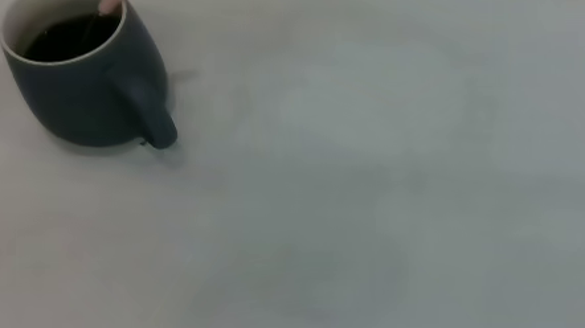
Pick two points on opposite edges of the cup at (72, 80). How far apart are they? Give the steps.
True size ≈ 9.5 cm
Endpoints: (26, 104), (153, 40)
Apparent size = √((153 - 26)² + (104 - 40)²) = 142 px
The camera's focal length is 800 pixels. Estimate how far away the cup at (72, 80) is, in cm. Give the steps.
Depth = focal length × true size / apparent size = 800 × 9.5 / 142 = 53.5 cm
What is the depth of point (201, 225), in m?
0.555
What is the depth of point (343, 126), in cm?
60.0
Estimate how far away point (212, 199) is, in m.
0.566
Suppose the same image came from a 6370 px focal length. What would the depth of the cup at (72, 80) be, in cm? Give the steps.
Depth = focal length × true size / apparent size = 6370 × 9.5 / 142 = 426.2 cm
